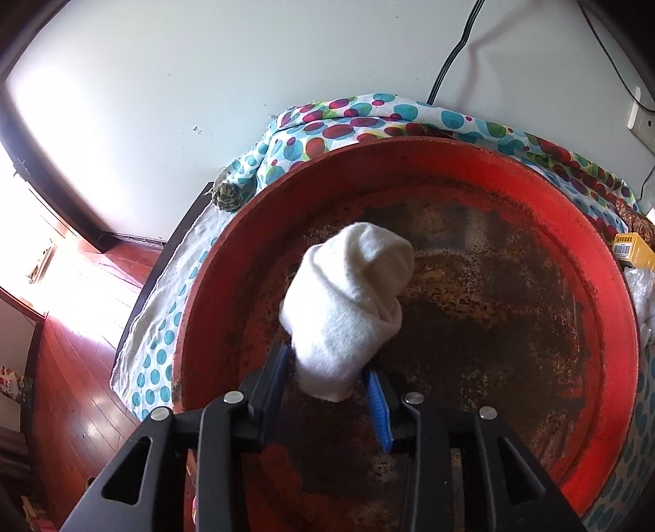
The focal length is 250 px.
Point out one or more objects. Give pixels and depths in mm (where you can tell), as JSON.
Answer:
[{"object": "rolled white sock", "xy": [347, 299], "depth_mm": 104}, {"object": "worn red round tray", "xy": [593, 246]}]

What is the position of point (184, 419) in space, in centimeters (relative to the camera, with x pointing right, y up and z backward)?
(-4.9, -4.8, -6.8)

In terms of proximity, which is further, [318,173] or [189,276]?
[189,276]

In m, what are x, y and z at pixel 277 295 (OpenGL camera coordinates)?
(-0.031, -0.009, -0.168)

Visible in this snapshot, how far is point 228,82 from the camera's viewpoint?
280mm

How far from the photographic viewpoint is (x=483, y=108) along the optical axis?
0.213m

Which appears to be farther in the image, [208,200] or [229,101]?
[208,200]

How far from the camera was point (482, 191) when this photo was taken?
0.183 meters

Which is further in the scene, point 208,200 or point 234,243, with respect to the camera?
point 208,200

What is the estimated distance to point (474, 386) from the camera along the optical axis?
11.9 cm

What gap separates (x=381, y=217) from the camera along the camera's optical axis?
18.7 centimetres

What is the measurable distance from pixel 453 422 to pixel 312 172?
0.178 metres

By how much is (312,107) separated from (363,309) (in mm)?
268

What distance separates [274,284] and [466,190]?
182mm

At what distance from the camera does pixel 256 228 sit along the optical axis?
16.6cm

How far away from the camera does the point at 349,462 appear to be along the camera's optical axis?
0.112 m

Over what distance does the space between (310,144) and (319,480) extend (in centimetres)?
27.1

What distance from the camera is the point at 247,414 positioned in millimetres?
73
